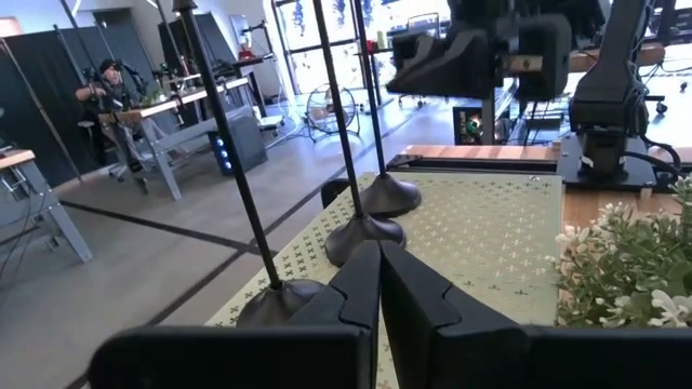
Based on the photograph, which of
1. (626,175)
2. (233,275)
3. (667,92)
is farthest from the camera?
(667,92)

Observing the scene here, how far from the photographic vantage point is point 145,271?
7.669 feet

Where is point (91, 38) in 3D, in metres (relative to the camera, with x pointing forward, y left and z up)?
(4.246, 3.150, 1.961)

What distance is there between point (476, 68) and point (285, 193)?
2852 mm

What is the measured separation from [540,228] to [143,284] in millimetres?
2464

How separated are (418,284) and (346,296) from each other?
1.6cm

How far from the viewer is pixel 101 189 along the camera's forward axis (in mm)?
4205

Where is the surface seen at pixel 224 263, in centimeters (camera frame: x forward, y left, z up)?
(226.0, 80.1, -42.1)

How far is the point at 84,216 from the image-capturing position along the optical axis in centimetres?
350.5

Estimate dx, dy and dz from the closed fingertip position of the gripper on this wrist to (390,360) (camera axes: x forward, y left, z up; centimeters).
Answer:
(9.7, -1.5, -7.7)

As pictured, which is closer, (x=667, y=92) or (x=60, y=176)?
(x=667, y=92)

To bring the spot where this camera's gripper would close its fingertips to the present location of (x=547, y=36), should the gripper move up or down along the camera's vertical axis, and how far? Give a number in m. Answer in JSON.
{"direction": "up", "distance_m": 0.138}

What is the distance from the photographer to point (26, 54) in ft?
12.971

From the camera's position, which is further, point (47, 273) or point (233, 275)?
point (47, 273)

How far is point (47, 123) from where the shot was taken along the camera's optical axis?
415.0cm

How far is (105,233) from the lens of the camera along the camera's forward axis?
119.68 inches

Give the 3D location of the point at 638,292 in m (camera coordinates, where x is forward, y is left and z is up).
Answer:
(0.162, -0.136, -0.044)

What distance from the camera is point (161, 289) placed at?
212.9 centimetres

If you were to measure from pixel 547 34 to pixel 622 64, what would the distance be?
354 millimetres

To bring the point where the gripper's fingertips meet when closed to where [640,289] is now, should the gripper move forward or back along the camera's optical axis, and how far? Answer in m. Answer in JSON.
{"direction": "forward", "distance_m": 0.051}

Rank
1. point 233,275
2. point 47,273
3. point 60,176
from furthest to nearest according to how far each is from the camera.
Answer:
point 60,176 → point 47,273 → point 233,275

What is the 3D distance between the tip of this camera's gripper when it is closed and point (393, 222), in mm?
214

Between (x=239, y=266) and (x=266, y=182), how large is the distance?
53.19 inches

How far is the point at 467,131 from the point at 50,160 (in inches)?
189.39

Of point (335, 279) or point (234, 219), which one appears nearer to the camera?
point (335, 279)

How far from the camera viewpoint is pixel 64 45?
4176mm

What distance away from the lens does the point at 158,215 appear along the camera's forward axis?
10.387ft
